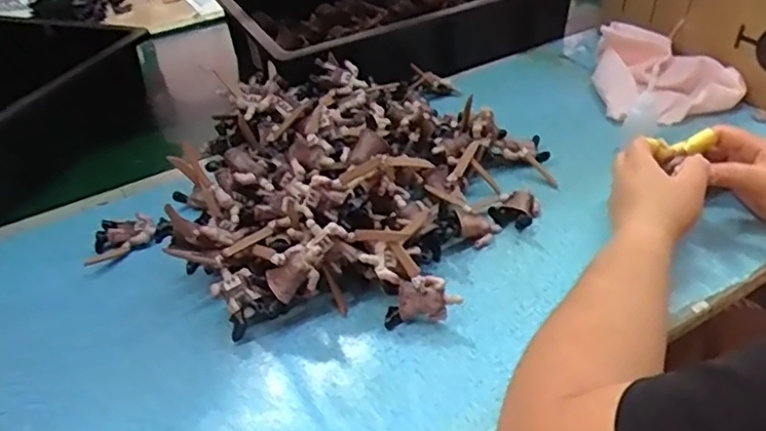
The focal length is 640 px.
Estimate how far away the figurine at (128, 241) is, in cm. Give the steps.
Edges: (84, 265), (171, 226)
Real size ≈ 9.1 cm
Size in pixels = √((171 − 84)² + (265 − 226)²) = 95 px
Distance = focal length × real size ÷ size in pixels = 640 × 9.1 ÷ 95 = 61.3 cm
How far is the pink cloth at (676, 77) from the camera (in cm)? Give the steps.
Edges: (595, 68), (745, 95)
Real size ≈ 18.0 cm
Size in pixels = √((745 − 595)² + (95 − 68)²) = 152 px
Distance = focal length × real size ÷ size in pixels = 640 × 18.0 ÷ 152 = 75.8 cm
